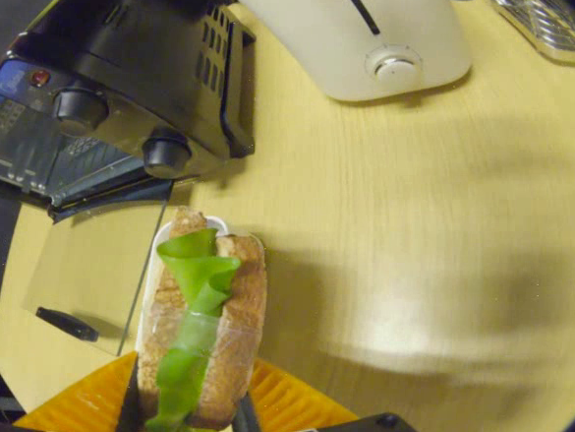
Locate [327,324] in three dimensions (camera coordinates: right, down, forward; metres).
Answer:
(0.028, 0.071, 0.181)

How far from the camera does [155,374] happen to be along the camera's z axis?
0.300 feet

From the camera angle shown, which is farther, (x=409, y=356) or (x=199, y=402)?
(x=409, y=356)

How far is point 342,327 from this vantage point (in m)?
0.176

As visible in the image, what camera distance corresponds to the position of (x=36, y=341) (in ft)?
1.198

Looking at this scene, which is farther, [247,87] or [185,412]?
[247,87]

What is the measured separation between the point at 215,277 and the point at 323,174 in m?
0.145

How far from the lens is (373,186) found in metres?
0.205

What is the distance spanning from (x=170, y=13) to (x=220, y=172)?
6.42 inches

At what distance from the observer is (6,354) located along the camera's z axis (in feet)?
1.455

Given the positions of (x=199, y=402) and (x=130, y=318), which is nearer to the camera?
(x=199, y=402)

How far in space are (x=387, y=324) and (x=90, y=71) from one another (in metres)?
0.227

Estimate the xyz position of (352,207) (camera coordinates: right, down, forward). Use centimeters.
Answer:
(4.4, -0.7, 20.7)

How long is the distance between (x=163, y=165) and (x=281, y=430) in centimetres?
18.5

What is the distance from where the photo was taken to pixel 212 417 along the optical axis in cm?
8.9

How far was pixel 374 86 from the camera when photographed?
0.648ft

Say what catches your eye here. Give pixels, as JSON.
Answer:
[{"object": "small white tray", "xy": [151, 263]}]

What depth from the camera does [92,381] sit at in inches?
3.42
